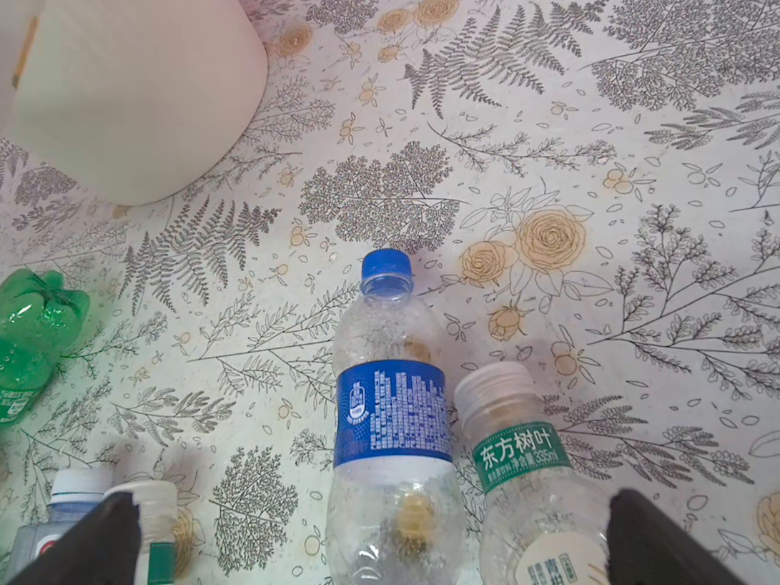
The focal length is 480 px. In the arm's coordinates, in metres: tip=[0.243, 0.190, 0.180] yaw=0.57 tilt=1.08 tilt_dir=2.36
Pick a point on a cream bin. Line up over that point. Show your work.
Cream bin: pixel (141, 51)
Going straight down, the gripper lands at: (486, 549)
Gap right in the image ≈ -0.196 m
Gap up in the image ≈ 0.292 m
Image right, in the arm's axes = (cos(yaw), sin(yaw)) = (cos(0.57), sin(0.57)) = (0.842, 0.540)
Image up, in the arm's axes = (-sin(yaw), cos(yaw)) = (-0.540, 0.842)
Move = gap right · image right + gap up · image up = -0.196 · (0.842, 0.540) + 0.292 · (-0.540, 0.842) = (-0.323, 0.140) m
Target = tip + move = (0.243, 0.190) + (-0.323, 0.140) = (-0.080, 0.330) m
Length of the move = √((-0.323)² + 0.140²) = 0.352 m
Already lined up (within 0.02 m)? 0.352 ≥ 0.02, so no
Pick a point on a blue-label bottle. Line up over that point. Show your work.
Blue-label bottle: pixel (390, 415)
Going straight down, the gripper lands at: (486, 549)
Gap right in the image ≈ -0.036 m
Gap up in the image ≈ 0.050 m
Image right, in the arm's axes = (cos(yaw), sin(yaw)) = (cos(0.57), sin(0.57)) = (0.842, 0.540)
Image up, in the arm's axes = (-sin(yaw), cos(yaw)) = (-0.540, 0.842)
Move = gap right · image right + gap up · image up = -0.036 · (0.842, 0.540) + 0.050 · (-0.540, 0.842) = (-0.057, 0.023) m
Target = tip + move = (0.243, 0.190) + (-0.057, 0.023) = (0.186, 0.213) m
Length of the move = √((-0.057)² + 0.023²) = 0.061 m
Already lined up (within 0.02 m)? 0.061 ≥ 0.02, so no
